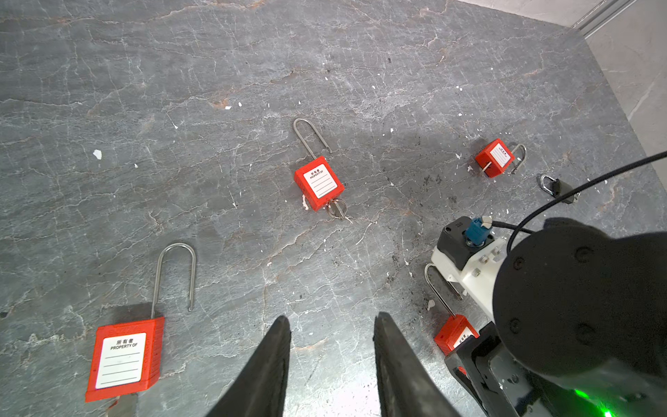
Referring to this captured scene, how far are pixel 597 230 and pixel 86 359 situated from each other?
335 millimetres

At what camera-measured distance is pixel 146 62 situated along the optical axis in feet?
0.868

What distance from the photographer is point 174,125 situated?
0.832 ft

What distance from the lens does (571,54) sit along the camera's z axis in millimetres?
550

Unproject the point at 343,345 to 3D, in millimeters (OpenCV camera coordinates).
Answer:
(11, 139, 235)

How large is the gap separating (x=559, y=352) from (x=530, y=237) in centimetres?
4.9

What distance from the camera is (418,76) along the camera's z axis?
0.381 meters

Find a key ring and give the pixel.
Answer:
[338, 209]

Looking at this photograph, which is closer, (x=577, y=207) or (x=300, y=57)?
(x=300, y=57)

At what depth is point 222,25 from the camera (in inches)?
12.07

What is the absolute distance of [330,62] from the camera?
338 mm

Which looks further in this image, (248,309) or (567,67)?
(567,67)

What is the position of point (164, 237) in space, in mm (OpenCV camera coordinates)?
(-159, 36, 221)

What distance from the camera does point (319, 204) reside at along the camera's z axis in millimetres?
249

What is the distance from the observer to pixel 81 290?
0.638 ft

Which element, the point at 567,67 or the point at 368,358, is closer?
the point at 368,358

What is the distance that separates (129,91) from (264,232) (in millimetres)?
203

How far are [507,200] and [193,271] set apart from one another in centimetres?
42.2
